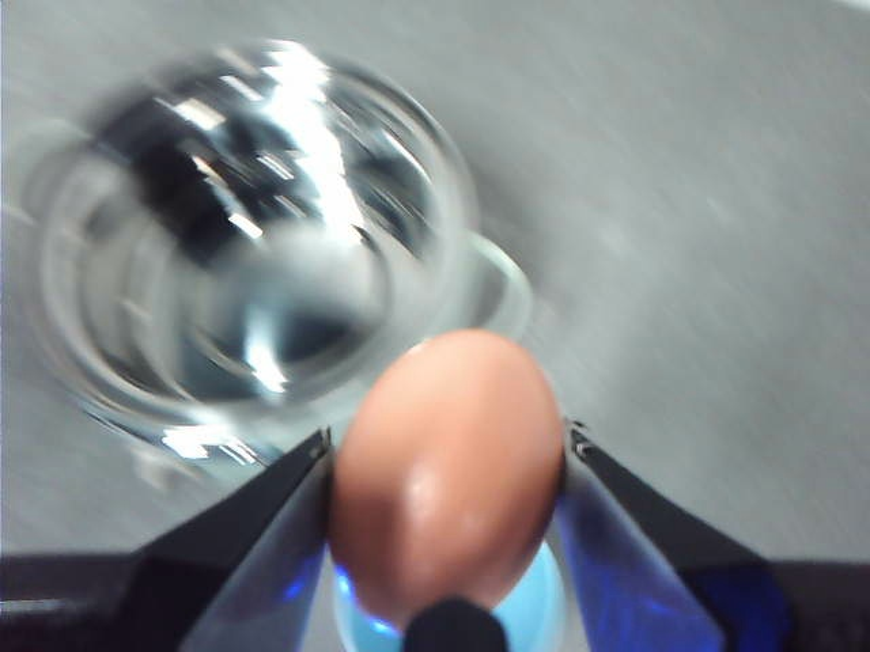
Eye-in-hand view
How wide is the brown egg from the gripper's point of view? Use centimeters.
4.7 centimeters

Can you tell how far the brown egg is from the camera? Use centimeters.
12.1 centimeters

